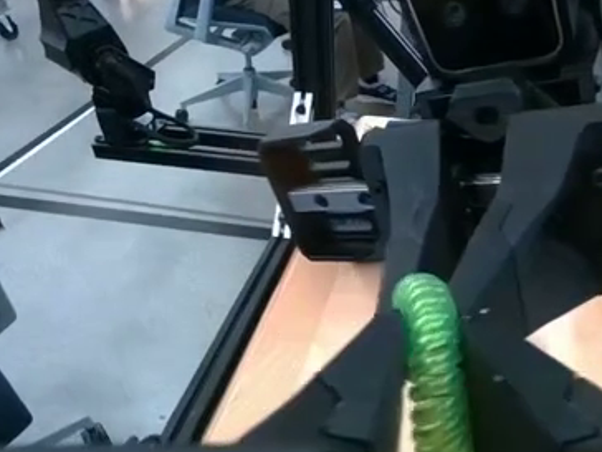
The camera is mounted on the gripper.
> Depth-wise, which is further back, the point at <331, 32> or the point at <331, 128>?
point at <331, 32>
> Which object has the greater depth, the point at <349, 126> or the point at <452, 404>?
point at <349, 126>
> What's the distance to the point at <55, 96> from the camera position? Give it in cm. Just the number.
300.6
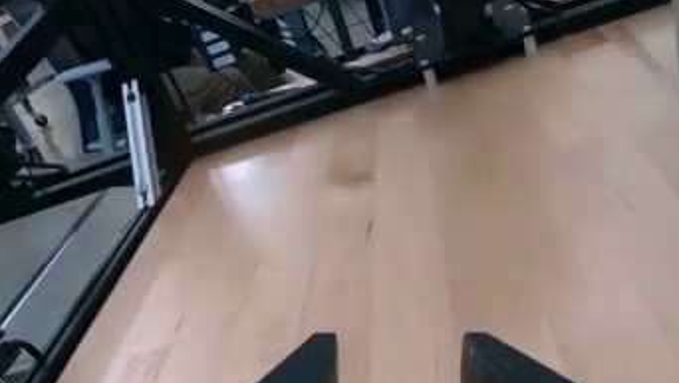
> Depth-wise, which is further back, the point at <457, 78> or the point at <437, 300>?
point at <457, 78>
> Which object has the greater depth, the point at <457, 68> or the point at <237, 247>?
point at <457, 68>
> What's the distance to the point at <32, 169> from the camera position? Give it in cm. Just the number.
85.0
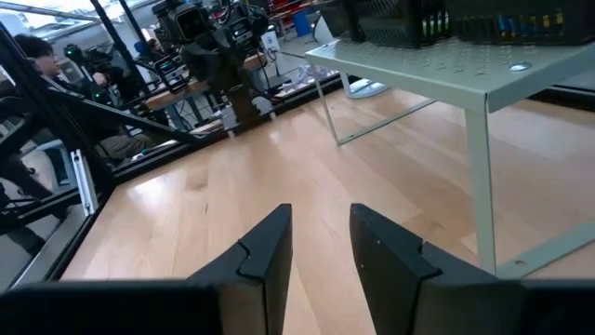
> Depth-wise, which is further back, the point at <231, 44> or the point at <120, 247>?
point at <231, 44>
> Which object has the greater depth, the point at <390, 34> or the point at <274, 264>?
point at <390, 34>
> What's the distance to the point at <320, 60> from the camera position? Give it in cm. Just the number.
37.2
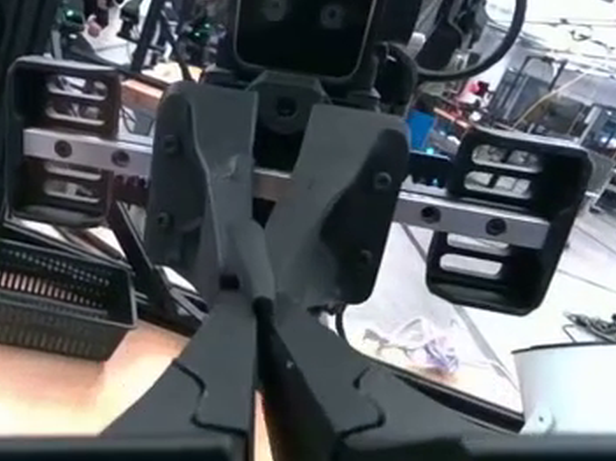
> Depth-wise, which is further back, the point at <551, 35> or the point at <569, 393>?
point at <551, 35>
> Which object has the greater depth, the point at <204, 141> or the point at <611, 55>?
point at <611, 55>
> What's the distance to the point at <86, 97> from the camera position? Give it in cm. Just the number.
18.7
